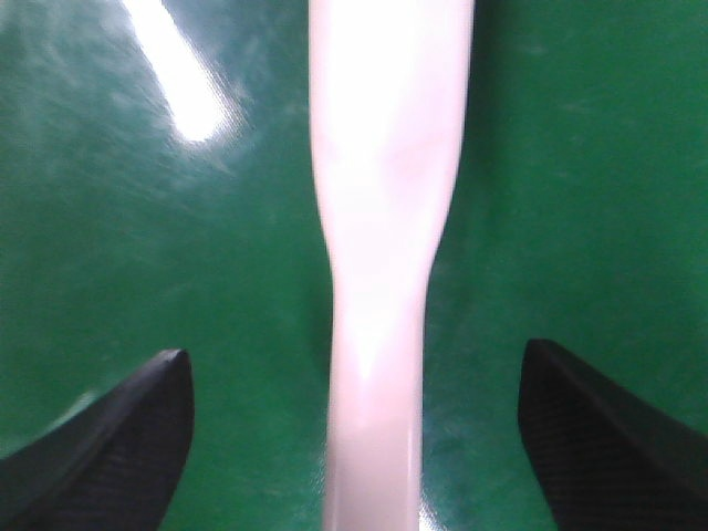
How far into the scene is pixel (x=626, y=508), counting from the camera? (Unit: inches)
2.7
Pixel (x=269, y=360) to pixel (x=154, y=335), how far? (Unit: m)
0.044
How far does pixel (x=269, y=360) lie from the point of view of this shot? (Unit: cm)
21.0
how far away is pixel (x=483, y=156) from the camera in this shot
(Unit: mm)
194
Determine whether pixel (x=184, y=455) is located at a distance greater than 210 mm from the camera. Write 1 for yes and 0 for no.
0
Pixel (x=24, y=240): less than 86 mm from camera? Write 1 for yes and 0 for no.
0
